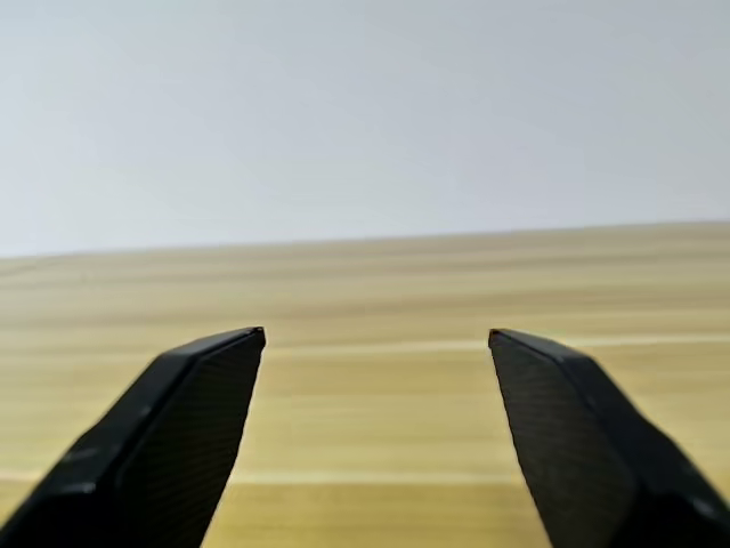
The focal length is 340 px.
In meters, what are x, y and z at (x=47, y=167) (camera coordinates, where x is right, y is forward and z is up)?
(-0.495, 0.526, 0.198)

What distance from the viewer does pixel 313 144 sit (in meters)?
0.499

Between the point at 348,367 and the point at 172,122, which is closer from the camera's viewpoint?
the point at 348,367

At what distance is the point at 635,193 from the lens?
1.666 ft

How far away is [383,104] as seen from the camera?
47.6 cm

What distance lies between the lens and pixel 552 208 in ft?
1.714

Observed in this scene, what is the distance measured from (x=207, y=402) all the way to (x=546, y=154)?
0.558 meters

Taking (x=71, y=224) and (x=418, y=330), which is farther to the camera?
(x=71, y=224)

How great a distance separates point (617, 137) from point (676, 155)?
9.2 centimetres

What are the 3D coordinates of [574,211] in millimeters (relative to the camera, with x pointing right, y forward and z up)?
(310, 523, 127)

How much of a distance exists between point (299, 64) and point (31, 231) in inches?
20.62

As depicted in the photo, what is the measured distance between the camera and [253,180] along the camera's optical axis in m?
0.524

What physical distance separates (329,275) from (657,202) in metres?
0.496

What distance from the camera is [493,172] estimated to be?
0.508 meters

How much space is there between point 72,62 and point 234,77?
23.1 cm

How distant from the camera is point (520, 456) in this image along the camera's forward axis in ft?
0.269

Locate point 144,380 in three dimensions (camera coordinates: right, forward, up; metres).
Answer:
(-0.041, 0.063, -0.015)

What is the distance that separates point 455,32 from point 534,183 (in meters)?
0.226

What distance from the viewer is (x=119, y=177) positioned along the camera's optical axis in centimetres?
53.0

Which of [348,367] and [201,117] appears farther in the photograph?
[201,117]

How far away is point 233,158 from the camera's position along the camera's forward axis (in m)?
0.511
